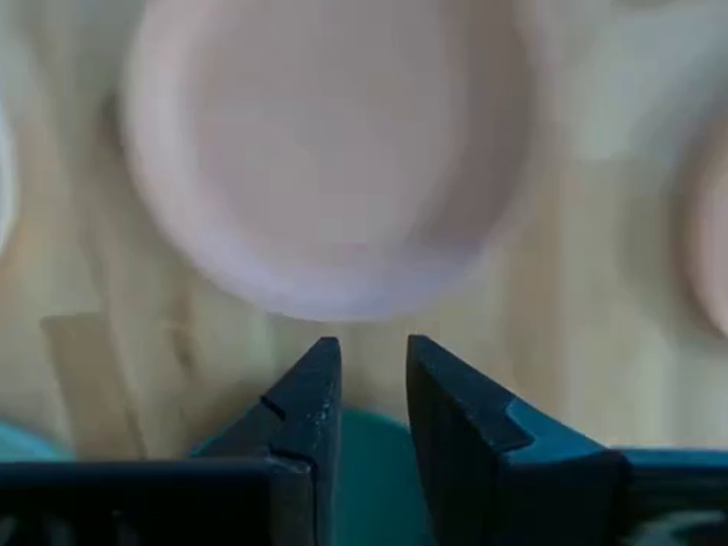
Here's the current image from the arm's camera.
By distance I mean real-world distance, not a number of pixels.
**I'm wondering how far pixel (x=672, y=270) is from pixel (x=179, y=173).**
It comes to 0.273 meters.

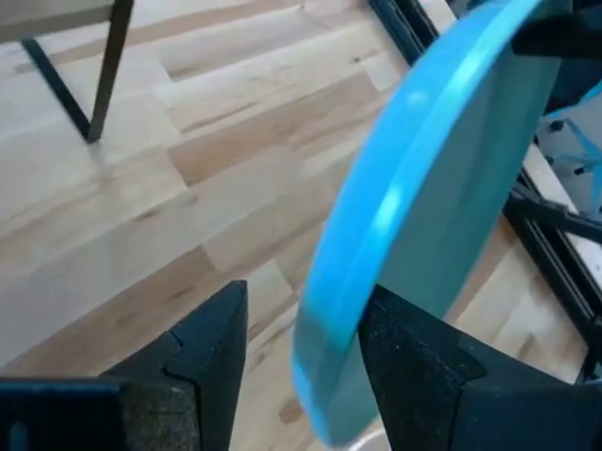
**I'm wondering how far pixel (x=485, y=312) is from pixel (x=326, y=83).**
It comes to 0.327 meters.

